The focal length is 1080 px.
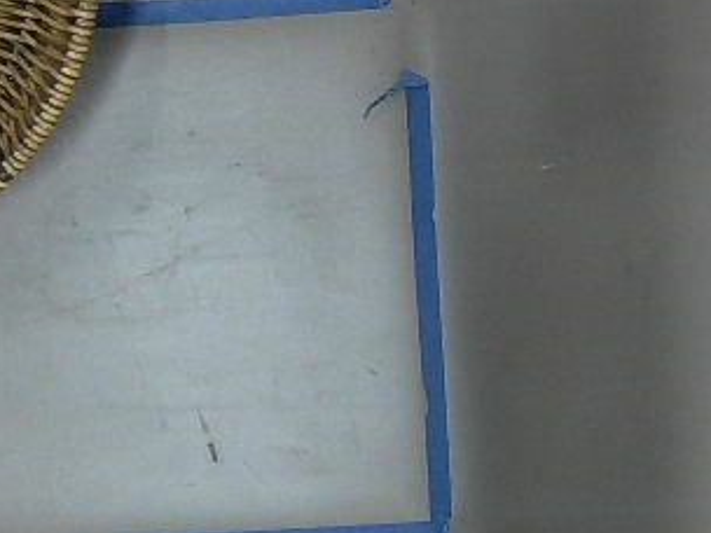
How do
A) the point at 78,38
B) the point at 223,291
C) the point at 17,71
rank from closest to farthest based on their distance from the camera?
the point at 78,38, the point at 17,71, the point at 223,291

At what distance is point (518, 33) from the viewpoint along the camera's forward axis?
0.441 metres

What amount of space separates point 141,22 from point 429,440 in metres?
0.216

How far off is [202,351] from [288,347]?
38mm

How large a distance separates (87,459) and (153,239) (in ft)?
0.348

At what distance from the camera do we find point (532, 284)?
0.463 m

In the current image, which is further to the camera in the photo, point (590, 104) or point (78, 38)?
point (590, 104)

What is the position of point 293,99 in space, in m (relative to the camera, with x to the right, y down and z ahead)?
(-0.025, -0.069, 0.451)

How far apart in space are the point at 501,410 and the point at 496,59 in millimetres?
152

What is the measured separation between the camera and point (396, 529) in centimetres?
49.0

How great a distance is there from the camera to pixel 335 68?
448 millimetres

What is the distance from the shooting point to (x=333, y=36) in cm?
44.5

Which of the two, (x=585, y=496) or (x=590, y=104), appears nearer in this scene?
(x=590, y=104)

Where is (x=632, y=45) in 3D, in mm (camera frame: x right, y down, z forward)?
(113, -90, 440)

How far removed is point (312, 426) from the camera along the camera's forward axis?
48.2 cm

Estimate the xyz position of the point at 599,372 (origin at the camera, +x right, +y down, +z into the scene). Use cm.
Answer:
(10.7, 4.7, 47.0)

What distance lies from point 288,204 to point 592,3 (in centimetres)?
15.0

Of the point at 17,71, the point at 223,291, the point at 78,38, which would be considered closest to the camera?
the point at 78,38

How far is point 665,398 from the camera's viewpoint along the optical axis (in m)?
0.472

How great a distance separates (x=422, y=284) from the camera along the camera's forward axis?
466 mm

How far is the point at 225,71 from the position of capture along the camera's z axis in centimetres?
45.0

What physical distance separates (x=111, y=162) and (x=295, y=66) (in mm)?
88

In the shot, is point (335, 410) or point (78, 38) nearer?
point (78, 38)
